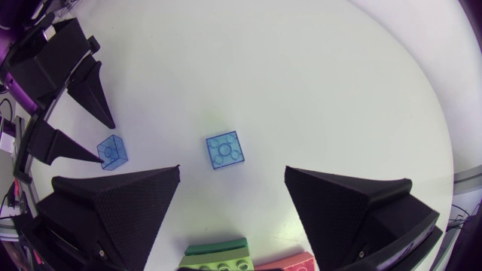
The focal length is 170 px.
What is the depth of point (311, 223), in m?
0.074
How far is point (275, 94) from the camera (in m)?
0.201
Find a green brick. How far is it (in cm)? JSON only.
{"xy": [208, 248], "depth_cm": 13.6}
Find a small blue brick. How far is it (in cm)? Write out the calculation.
Position in the image: (227, 155)
Edges: (209, 154), (239, 145)
Apparent size = √((239 − 209)² + (154 − 145)²) = 31 px
True size ≈ 3.0 cm
Distance from the camera = focal length × true size / apparent size = 170 × 3.0 / 31 = 16.5 cm
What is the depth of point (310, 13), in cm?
26.0
